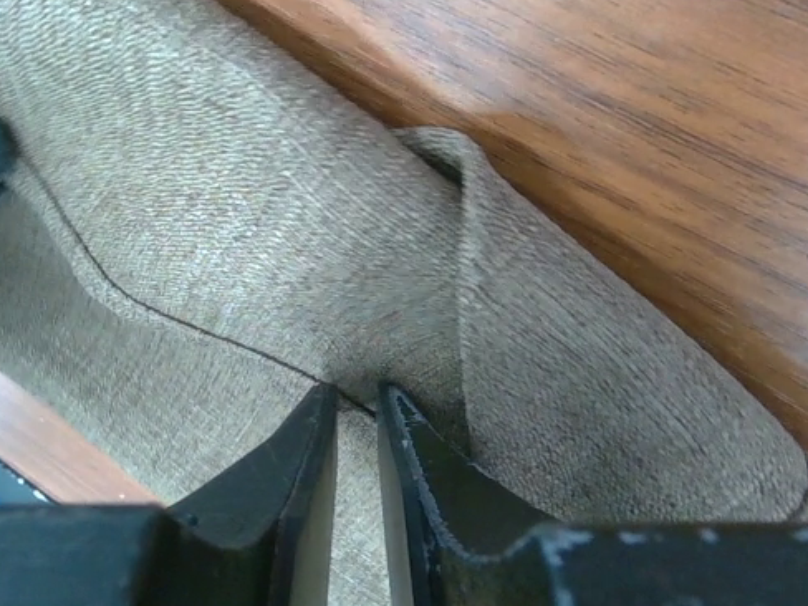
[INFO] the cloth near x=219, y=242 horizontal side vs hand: left
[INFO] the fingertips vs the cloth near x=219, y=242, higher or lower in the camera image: lower
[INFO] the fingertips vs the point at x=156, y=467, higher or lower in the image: higher
